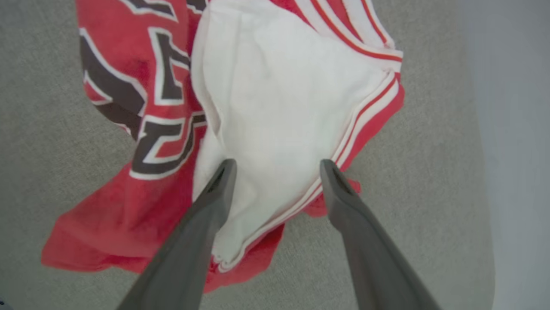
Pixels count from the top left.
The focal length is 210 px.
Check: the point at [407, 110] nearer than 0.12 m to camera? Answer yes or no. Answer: No
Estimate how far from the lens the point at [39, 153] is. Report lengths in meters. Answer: 0.131
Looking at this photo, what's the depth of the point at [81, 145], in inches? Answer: 5.2
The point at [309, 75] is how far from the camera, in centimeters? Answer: 14.1
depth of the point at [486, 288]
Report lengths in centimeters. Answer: 28.6
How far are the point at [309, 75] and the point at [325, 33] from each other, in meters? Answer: 0.032
